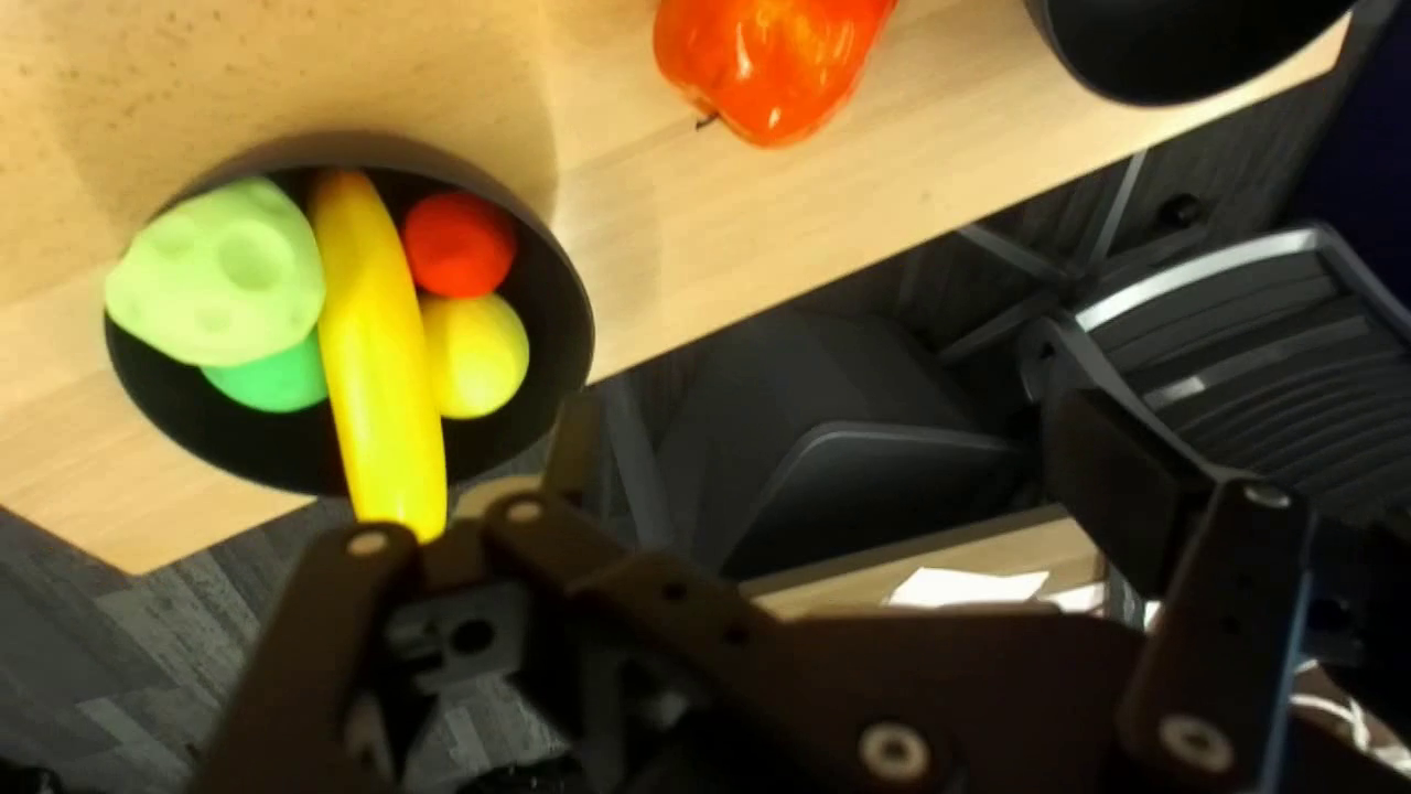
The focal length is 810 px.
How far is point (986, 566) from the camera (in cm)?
115.1
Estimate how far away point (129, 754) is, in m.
2.149
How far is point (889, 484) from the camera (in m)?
1.407
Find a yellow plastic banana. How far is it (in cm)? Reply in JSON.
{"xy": [369, 323], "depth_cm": 29.4}
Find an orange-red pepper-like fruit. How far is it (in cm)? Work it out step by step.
Pixel: (762, 58)
Edges: (663, 73), (859, 73)
Span in the image = 859 - 663 = 196 px
Real span ≈ 6.8 cm
Distance from the camera = focal length · real span / span in the image = 810 · 6.8 / 196 = 28.1 cm
